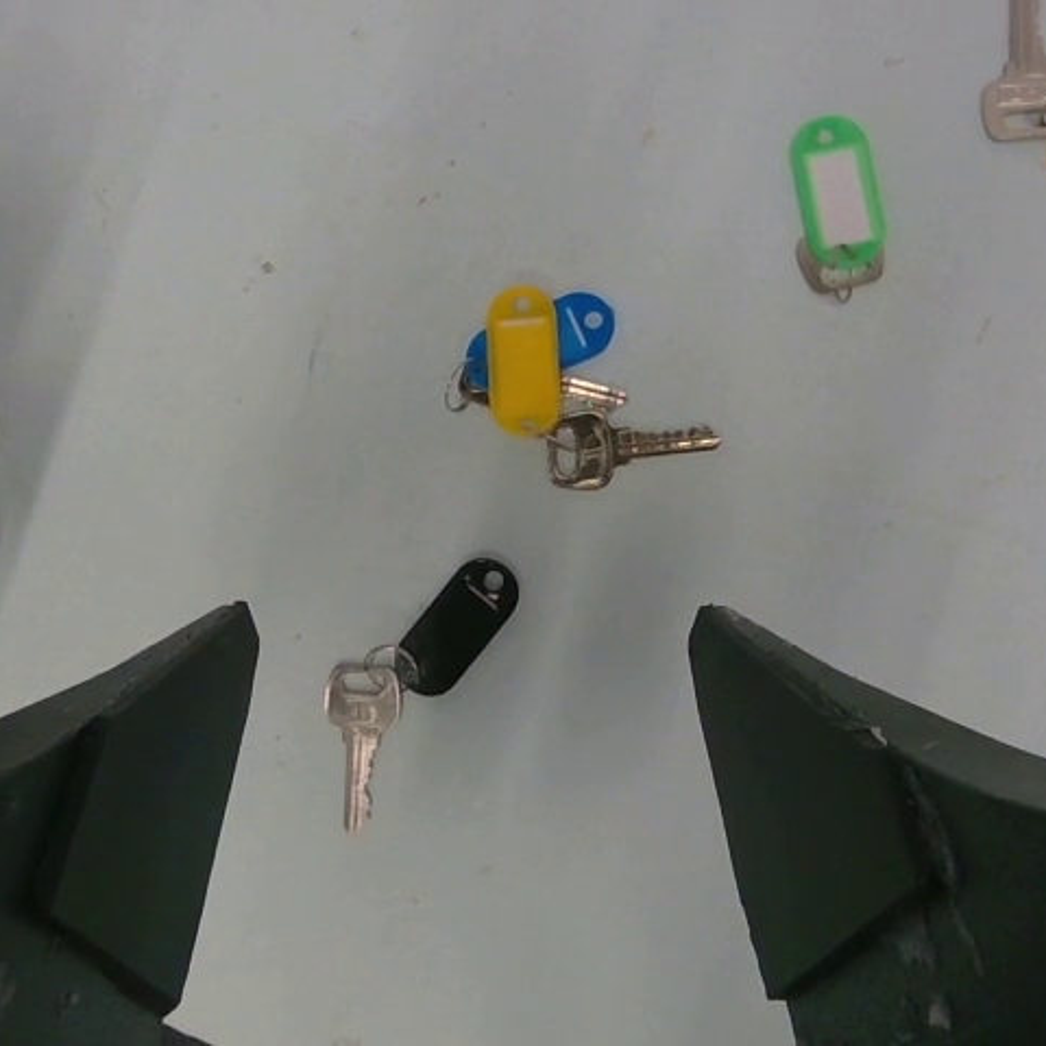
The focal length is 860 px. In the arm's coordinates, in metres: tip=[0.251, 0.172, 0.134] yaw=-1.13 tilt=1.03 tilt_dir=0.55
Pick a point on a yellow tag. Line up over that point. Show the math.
Yellow tag: pixel (524, 338)
Going straight down, the gripper lands at: (541, 633)
Offset right in the picture ≈ -0.002 m
Offset up in the picture ≈ 0.092 m
Picture right, in the arm's axes = (cos(yaw), sin(yaw)) = (cos(-1.13), sin(-1.13)) = (0.427, -0.904)
Picture up, in the arm's axes = (-sin(yaw), cos(yaw)) = (0.904, 0.427)
Move = offset right · picture right + offset up · picture up = -0.002 · (0.427, -0.904) + 0.092 · (0.904, 0.427) = (0.082, 0.041) m
Goal = tip + move = (0.251, 0.172) + (0.082, 0.041) = (0.333, 0.213) m
Distance to move = √(0.082² + 0.041²) = 0.092 m
Lined up before moving (within 0.02 m)? 0.092 ≥ 0.02, so no
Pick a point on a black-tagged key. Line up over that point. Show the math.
Black-tagged key: pixel (476, 604)
Going straight down, the gripper lands at: (541, 633)
Offset right in the picture ≈ -0.019 m
Offset up in the picture ≈ 0.009 m
Picture right, in the arm's axes = (cos(yaw), sin(yaw)) = (cos(-1.13), sin(-1.13)) = (0.427, -0.904)
Picture up, in the arm's axes = (-sin(yaw), cos(yaw)) = (0.904, 0.427)
Move = offset right · picture right + offset up · picture up = -0.019 · (0.427, -0.904) + 0.009 · (0.904, 0.427) = (0.000, 0.021) m
Goal = tip + move = (0.251, 0.172) + (0.000, 0.021) = (0.251, 0.193) m
Distance to move = √(0.000² + 0.021²) = 0.021 m
Lined up before moving (within 0.02 m)? 0.021 ≥ 0.02, so no
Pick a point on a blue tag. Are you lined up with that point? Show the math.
Blue tag: pixel (582, 314)
Going straight down, the gripper lands at: (541, 633)
Offset right in the picture ≈ 0.015 m
Offset up in the picture ≈ 0.100 m
Picture right, in the arm's axes = (cos(yaw), sin(yaw)) = (cos(-1.13), sin(-1.13)) = (0.427, -0.904)
Picture up, in the arm's axes = (-sin(yaw), cos(yaw)) = (0.904, 0.427)
Move = offset right · picture right + offset up · picture up = 0.015 · (0.427, -0.904) + 0.100 · (0.904, 0.427) = (0.097, 0.029) m
Goal = tip + move = (0.251, 0.172) + (0.097, 0.029) = (0.348, 0.201) m
Distance to move = √(0.097² + 0.029²) = 0.101 m
Lined up (within 0.02 m)? 0.101 ≥ 0.02, so no
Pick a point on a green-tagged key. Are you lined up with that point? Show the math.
Green-tagged key: pixel (833, 168)
Going straight down, the gripper lands at: (541, 633)
Offset right in the picture ≈ 0.093 m
Offset up in the picture ≈ 0.142 m
Picture right, in the arm's axes = (cos(yaw), sin(yaw)) = (cos(-1.13), sin(-1.13)) = (0.427, -0.904)
Picture up, in the arm's axes = (-sin(yaw), cos(yaw)) = (0.904, 0.427)
Move = offset right · picture right + offset up · picture up = 0.093 · (0.427, -0.904) + 0.142 · (0.904, 0.427) = (0.168, -0.023) m
Goal = tip + move = (0.251, 0.172) + (0.168, -0.023) = (0.419, 0.149) m
Distance to move = √(0.168² + (-0.023)²) = 0.170 m
Lined up (within 0.02 m)? 0.170 ≥ 0.02, so no
